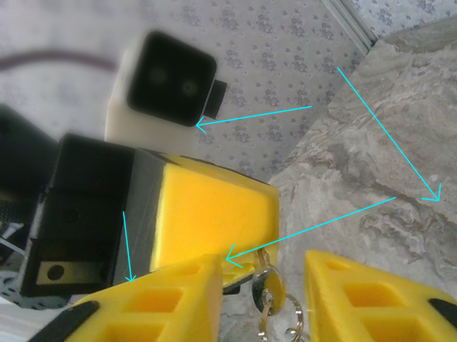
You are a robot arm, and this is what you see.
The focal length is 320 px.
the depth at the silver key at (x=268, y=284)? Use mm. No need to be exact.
92 mm
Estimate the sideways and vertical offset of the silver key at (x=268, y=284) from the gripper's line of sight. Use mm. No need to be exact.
right by 2 mm, down by 4 mm
